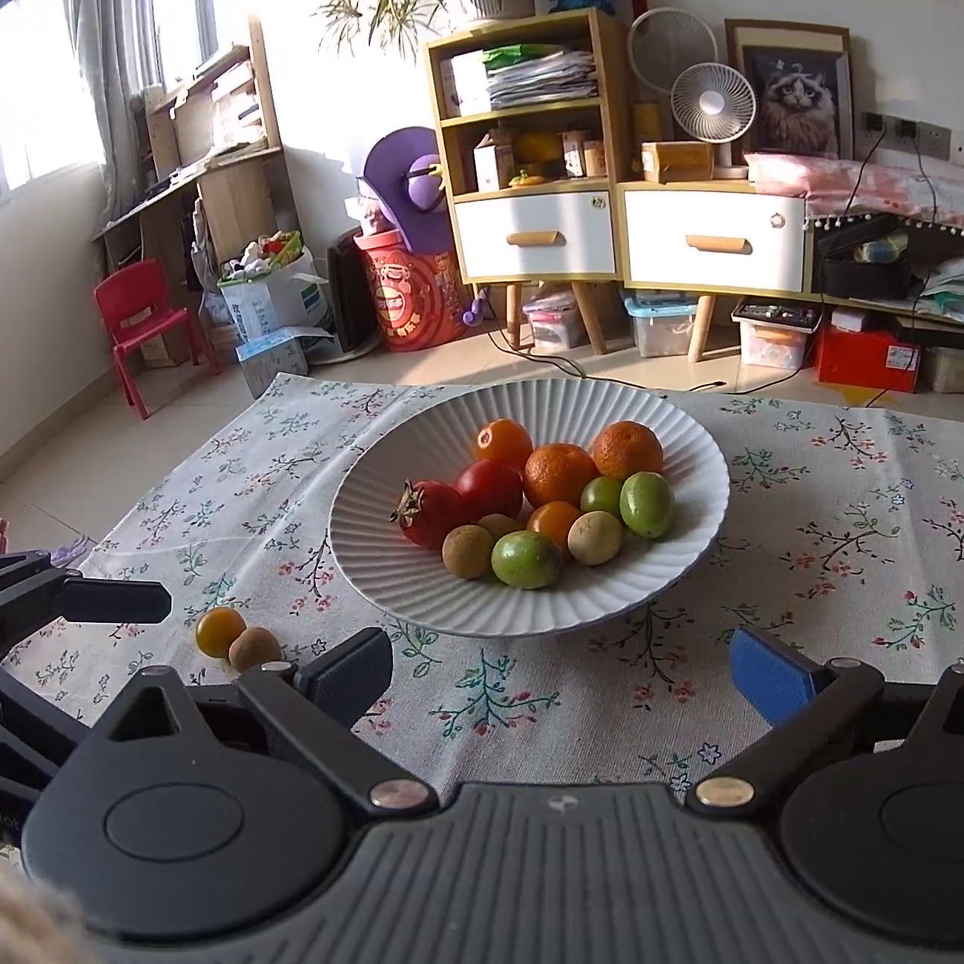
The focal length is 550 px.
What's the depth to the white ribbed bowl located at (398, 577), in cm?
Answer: 24.6 cm
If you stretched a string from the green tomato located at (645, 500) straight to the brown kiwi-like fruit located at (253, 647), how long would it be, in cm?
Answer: 20.3 cm
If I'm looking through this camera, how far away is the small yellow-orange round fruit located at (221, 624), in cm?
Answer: 25.1 cm
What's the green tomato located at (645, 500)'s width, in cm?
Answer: 2.5 cm
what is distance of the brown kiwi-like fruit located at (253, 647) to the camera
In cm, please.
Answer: 23.6 cm
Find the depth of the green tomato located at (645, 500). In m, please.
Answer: 0.247 m
